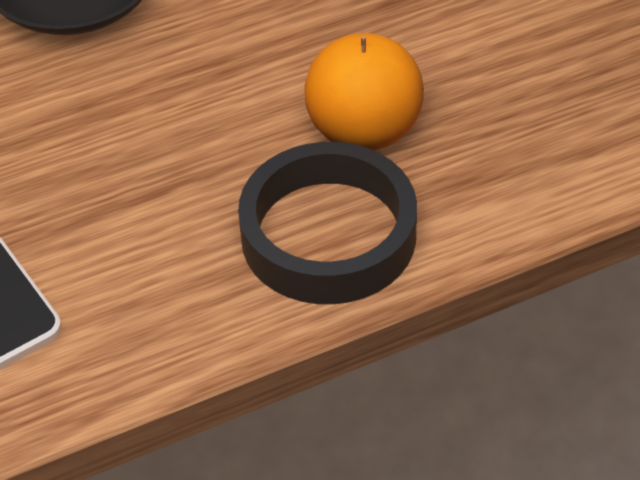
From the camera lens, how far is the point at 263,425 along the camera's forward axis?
181.4cm

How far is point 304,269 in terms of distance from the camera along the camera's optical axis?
30.46 inches

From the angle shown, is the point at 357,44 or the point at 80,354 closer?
the point at 80,354

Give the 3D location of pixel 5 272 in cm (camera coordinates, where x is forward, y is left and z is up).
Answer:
(79.9, 16.6, -1.7)

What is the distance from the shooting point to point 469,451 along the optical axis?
1783 mm

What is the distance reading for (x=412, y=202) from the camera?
801 mm

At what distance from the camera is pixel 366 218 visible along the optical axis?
32.56 inches

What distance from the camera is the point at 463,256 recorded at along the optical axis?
2.649ft

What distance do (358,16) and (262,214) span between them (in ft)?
0.570

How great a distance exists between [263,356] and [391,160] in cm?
13.3

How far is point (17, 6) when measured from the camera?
938mm

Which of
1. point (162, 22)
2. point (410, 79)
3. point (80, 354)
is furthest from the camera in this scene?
point (162, 22)

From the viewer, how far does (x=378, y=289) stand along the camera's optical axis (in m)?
0.792

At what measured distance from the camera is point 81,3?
943 millimetres

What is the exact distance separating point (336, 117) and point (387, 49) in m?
0.047

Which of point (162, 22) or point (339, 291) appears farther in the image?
point (162, 22)

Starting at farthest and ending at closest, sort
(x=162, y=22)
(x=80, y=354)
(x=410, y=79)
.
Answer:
(x=162, y=22), (x=410, y=79), (x=80, y=354)

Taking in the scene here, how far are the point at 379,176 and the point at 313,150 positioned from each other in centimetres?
3.9

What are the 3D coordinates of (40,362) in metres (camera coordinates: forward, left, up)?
(0.770, 0.142, -0.062)

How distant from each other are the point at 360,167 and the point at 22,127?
20.3 centimetres

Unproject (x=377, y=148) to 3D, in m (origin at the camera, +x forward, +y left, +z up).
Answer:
(0.841, -0.032, 0.051)

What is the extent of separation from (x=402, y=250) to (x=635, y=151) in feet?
0.525
